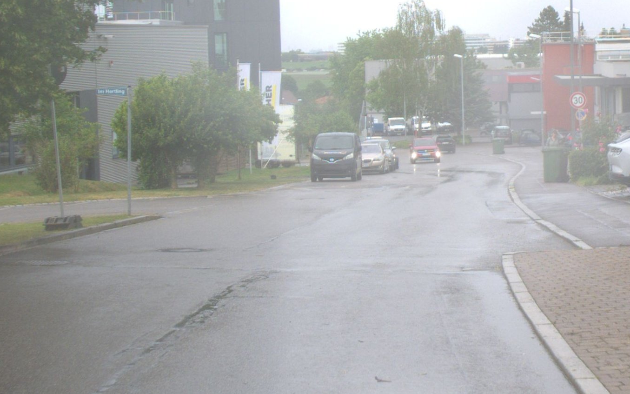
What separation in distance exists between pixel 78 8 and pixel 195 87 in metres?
27.7

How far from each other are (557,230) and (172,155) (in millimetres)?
27692

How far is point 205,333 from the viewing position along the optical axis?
1271 centimetres

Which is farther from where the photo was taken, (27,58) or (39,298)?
(27,58)

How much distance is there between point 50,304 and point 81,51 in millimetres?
7613

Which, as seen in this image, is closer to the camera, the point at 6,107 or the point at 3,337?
the point at 3,337

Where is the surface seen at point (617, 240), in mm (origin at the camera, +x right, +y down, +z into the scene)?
(4362, 625, 22902)

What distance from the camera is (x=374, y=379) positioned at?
10283 mm

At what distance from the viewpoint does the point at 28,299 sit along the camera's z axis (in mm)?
15305

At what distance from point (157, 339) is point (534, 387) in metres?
3.51

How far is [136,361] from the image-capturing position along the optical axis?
36.6 ft

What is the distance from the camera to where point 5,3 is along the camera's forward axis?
1901cm

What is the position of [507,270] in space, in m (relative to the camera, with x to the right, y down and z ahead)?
(2.35, 0.89, 19.44)

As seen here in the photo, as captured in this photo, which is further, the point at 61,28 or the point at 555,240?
the point at 555,240

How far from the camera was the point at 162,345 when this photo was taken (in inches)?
472

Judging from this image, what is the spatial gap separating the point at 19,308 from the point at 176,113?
1319 inches

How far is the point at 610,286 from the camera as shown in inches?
629

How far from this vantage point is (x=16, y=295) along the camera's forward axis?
625 inches

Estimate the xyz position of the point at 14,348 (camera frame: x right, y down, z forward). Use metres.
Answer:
(-2.19, 1.10, 11.70)

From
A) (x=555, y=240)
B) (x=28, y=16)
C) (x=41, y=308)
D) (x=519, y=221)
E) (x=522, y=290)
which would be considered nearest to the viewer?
(x=41, y=308)

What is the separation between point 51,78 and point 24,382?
1324cm

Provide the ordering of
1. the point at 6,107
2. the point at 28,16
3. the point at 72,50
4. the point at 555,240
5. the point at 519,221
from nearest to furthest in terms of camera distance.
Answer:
the point at 28,16
the point at 6,107
the point at 72,50
the point at 555,240
the point at 519,221

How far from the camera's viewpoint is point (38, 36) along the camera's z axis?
19.6 m
